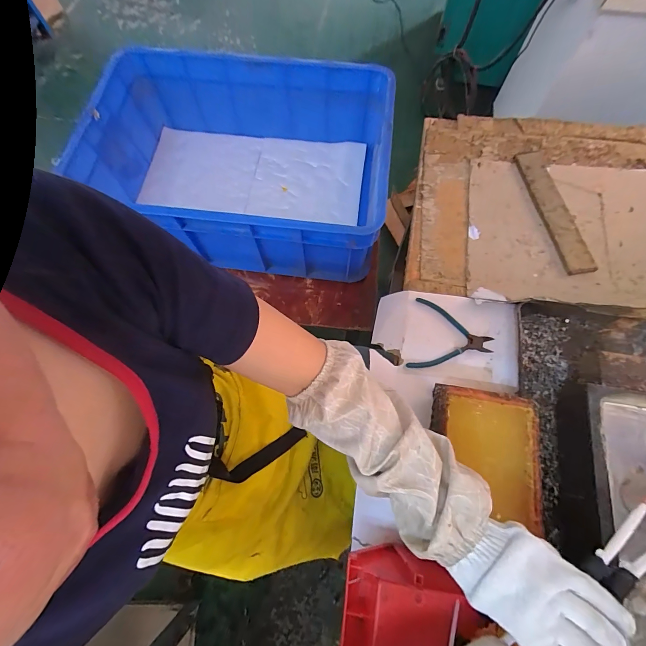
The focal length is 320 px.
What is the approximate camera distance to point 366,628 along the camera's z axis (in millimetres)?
367

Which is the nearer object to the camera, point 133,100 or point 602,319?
point 602,319

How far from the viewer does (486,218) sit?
672 mm

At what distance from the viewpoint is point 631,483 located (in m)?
0.414

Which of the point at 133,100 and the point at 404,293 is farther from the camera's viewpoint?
the point at 133,100

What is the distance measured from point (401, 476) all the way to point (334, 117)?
79.8 cm

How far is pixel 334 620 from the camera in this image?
41.30 inches

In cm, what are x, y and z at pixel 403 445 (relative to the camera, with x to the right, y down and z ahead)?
(7.9, 12.0, 31.7)

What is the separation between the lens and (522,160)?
71.1cm

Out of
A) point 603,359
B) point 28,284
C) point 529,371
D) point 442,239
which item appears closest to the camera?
point 28,284

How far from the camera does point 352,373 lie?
0.331 m

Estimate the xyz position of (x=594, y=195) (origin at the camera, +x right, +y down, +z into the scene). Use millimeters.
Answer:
(569, -268, 680)

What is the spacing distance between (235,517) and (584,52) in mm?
1659

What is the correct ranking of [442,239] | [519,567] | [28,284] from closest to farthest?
[28,284]
[519,567]
[442,239]

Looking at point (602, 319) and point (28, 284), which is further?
point (602, 319)

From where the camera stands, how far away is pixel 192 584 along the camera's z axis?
107.0 centimetres

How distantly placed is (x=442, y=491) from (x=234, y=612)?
3.670 ft

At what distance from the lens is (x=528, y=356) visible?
21.37 inches

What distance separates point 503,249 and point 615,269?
209 millimetres

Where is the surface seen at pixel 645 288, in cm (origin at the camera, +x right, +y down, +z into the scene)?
(58.6, -6.4, 58.9)

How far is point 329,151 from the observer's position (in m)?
0.850

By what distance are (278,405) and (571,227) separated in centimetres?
66.2

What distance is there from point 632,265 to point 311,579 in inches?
49.93
